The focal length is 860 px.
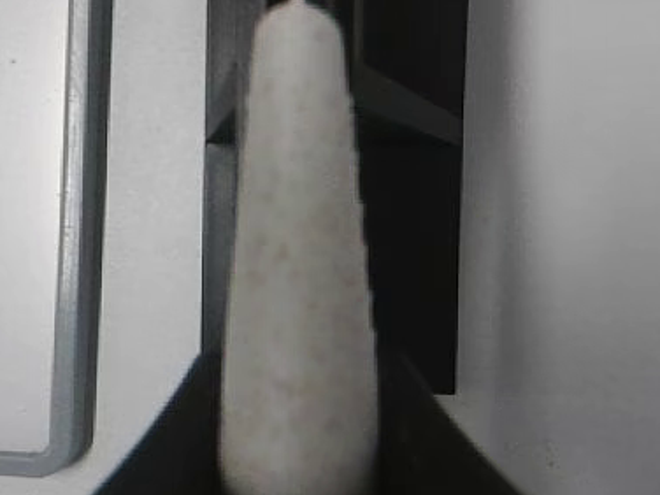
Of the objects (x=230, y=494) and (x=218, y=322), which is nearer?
(x=230, y=494)

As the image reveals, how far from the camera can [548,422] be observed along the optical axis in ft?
0.87

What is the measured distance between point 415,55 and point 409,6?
0.047 feet

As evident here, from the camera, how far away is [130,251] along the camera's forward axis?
268 mm

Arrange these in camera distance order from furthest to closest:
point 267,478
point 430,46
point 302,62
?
point 430,46
point 302,62
point 267,478

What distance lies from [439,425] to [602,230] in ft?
0.59

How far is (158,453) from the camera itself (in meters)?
0.09

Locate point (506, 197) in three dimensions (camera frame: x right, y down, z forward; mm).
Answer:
(53, -15, 261)

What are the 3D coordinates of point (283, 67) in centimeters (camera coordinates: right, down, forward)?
(-0.6, -2.3, 10.9)

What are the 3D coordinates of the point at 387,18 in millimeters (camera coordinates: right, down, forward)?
(17, -68, 255)

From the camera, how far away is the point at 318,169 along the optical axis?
102 millimetres

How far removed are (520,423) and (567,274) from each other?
0.157 feet

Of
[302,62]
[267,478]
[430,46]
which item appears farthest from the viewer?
[430,46]

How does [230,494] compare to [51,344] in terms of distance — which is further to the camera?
[51,344]

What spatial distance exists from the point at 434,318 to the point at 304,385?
0.576 ft

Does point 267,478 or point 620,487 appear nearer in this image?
point 267,478

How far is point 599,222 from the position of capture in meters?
0.26

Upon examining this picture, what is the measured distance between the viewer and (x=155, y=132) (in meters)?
0.27

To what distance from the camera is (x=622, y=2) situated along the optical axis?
25.5cm

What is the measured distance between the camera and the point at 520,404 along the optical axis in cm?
26.5

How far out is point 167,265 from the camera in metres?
0.27

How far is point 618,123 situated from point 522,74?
32 mm
